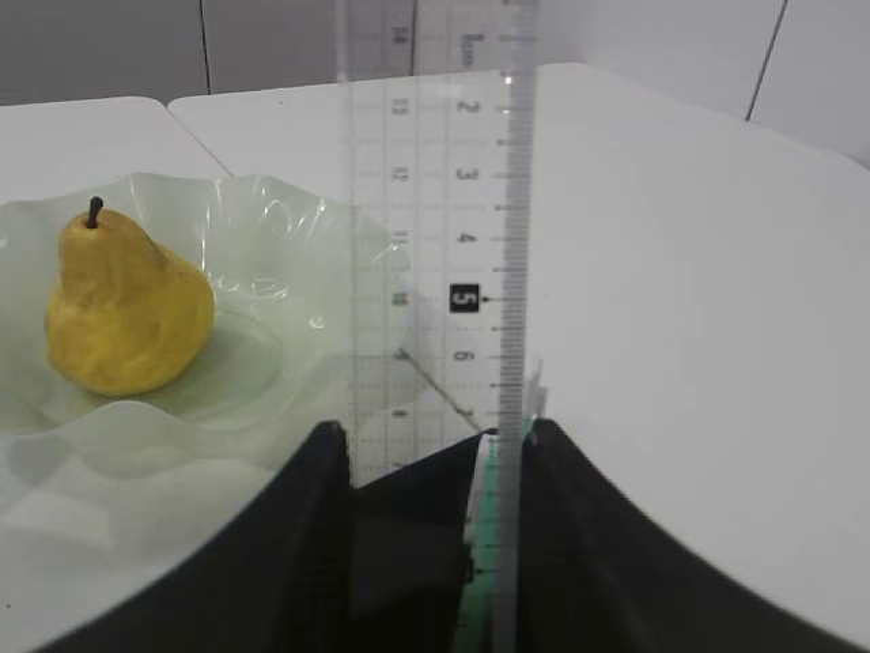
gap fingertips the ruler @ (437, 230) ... 0.038 m.
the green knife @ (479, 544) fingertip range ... 0.024 m.
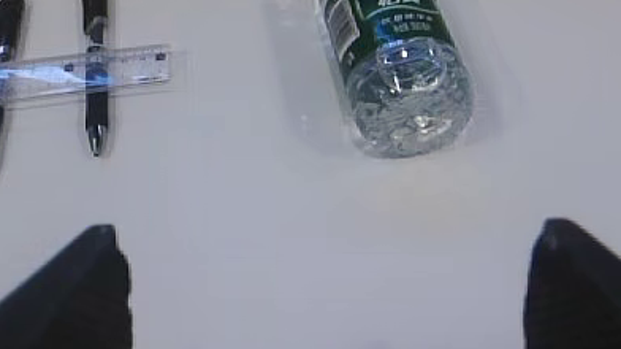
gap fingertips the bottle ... 0.254 m.
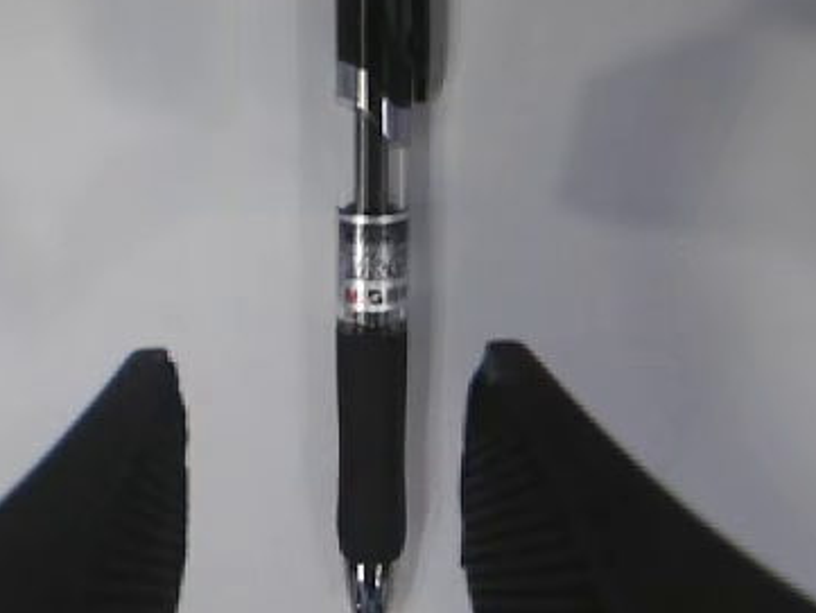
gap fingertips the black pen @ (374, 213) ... 0.055 m.
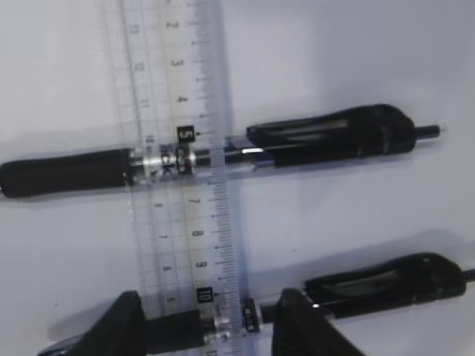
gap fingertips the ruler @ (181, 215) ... 0.031 m.
